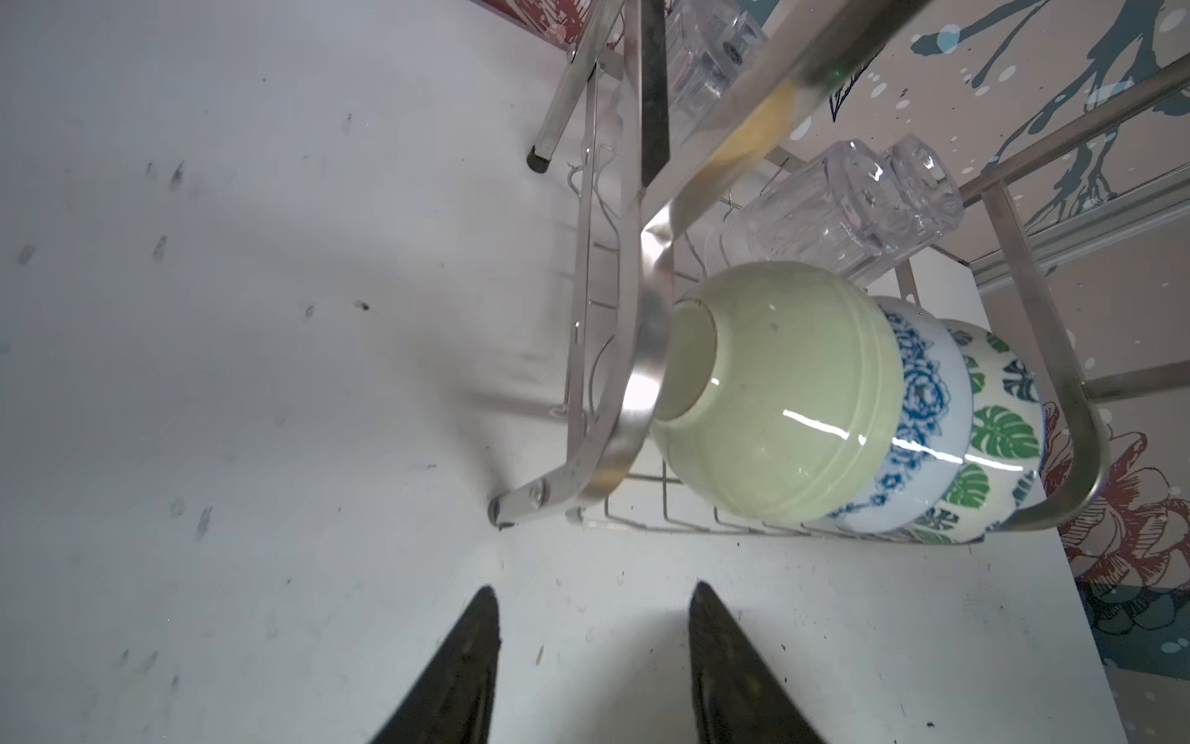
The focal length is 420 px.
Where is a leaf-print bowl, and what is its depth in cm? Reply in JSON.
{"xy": [993, 482], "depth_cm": 19.7}
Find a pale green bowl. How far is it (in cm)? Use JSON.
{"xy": [783, 389], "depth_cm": 15.1}
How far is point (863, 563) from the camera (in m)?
0.34
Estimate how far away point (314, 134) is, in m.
0.24
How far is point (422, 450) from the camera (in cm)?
21.6
